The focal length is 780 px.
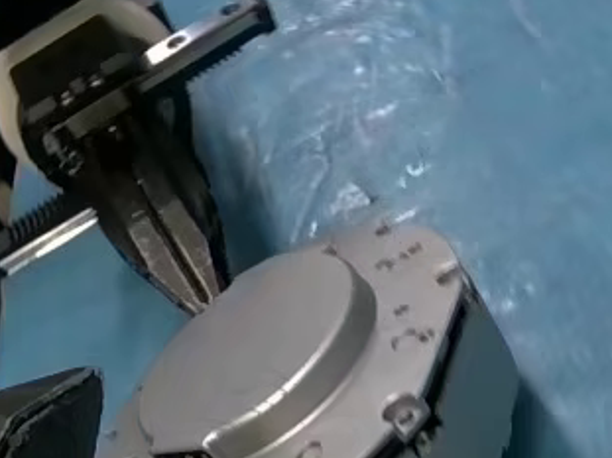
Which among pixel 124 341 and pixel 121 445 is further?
pixel 124 341

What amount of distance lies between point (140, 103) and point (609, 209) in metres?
0.137

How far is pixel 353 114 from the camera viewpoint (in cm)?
30.7

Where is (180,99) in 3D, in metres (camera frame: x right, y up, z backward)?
(-0.040, 0.041, -0.253)

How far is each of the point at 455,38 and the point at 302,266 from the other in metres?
0.165

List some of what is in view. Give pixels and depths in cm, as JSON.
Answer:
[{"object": "closed motor housing", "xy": [445, 441], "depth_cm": 14.2}]

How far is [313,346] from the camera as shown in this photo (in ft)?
0.491

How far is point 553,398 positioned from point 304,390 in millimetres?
75

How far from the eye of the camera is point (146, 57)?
227mm

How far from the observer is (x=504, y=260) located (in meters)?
0.223

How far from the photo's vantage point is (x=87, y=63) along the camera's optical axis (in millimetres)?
229

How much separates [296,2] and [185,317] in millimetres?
187

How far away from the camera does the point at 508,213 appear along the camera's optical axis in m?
0.236

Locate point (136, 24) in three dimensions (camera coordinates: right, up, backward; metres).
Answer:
(-0.051, 0.061, -0.239)

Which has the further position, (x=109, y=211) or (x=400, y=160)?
(x=400, y=160)

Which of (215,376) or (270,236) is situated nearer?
(215,376)

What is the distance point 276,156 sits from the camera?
0.311 metres

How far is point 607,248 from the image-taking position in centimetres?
21.1
